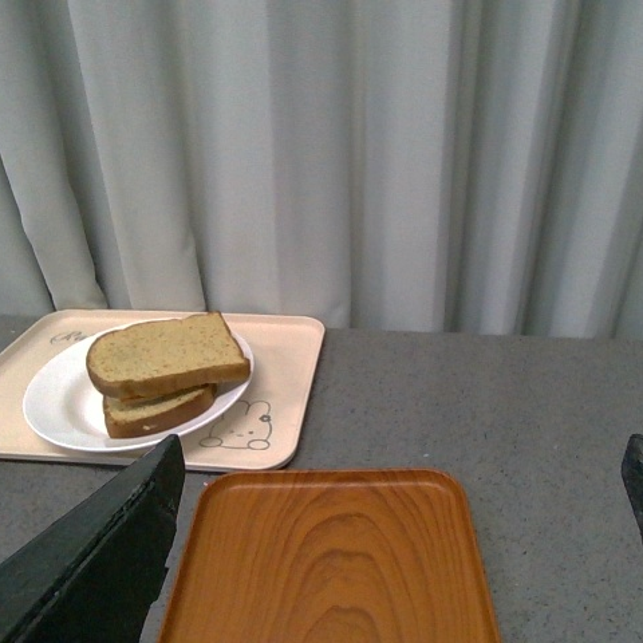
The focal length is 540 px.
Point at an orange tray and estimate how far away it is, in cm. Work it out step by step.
Pixel: (331, 556)
Endpoints: (182, 555), (480, 555)
Apparent size = 480 - 182 = 298 px
Physical size ≈ 22.1 cm
Depth = focal length * physical size / apparent size = 540 * 22.1 / 298 = 40.0 cm
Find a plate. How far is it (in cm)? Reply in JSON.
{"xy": [63, 414], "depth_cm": 54.0}
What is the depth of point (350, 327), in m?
0.711
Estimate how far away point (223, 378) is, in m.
0.501
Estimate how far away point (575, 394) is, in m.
0.571
